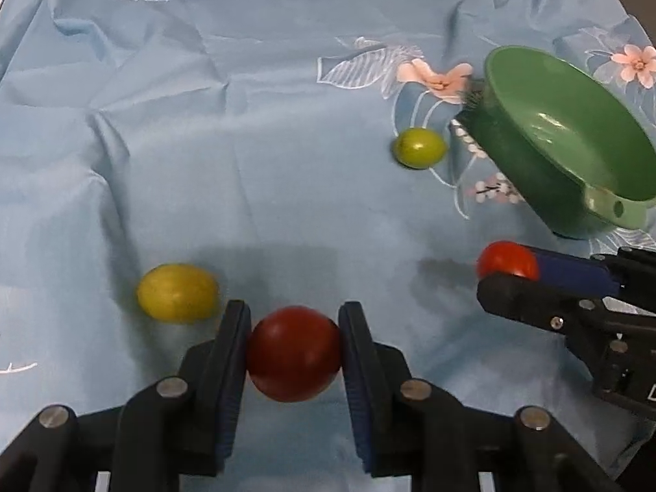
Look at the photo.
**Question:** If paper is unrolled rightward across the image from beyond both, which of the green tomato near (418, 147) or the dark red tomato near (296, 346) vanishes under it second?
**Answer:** the green tomato

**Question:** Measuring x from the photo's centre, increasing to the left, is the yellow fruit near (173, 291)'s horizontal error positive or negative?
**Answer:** positive

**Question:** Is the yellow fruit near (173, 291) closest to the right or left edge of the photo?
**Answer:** left

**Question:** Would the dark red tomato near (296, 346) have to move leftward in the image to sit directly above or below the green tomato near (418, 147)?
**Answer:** no

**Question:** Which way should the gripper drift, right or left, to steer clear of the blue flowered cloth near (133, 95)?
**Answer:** right

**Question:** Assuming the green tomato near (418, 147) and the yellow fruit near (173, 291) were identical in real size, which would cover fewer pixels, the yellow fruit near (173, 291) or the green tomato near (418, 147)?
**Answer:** the green tomato

